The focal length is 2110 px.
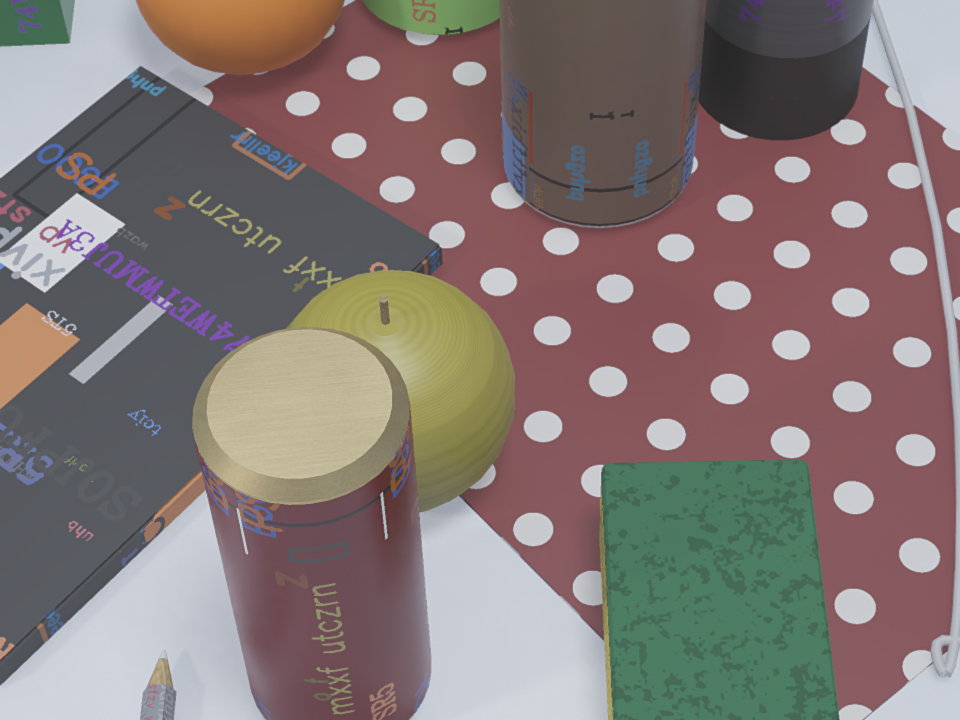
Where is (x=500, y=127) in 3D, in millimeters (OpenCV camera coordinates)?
(7, -82, 748)

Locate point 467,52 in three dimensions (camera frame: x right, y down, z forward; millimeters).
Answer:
(-5, -113, 772)

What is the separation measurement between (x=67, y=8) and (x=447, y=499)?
27.0cm

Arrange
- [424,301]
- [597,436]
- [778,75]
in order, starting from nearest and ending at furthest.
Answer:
[424,301] < [597,436] < [778,75]

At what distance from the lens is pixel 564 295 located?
700 millimetres

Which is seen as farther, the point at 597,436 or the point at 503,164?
the point at 503,164

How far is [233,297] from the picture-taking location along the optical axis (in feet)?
2.267

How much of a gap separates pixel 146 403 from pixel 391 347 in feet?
0.338

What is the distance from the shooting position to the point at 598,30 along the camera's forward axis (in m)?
0.641

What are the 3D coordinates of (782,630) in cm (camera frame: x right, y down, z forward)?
(8.3, 7.4, 58.0)

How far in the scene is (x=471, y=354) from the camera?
61.0 centimetres

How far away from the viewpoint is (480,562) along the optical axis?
639 millimetres

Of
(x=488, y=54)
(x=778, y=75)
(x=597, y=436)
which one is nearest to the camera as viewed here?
(x=597, y=436)

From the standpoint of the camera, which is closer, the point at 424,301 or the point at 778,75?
the point at 424,301

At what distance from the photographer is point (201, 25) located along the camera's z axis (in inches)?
28.44

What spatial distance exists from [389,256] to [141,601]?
14.5 cm

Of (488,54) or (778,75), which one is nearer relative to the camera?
(778,75)

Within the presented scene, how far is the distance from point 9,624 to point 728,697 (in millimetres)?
211

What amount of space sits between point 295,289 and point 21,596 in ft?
0.453

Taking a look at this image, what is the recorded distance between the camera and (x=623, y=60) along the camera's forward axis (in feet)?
2.137

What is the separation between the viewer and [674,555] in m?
0.596

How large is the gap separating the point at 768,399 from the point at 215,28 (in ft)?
0.746

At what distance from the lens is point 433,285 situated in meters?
0.623
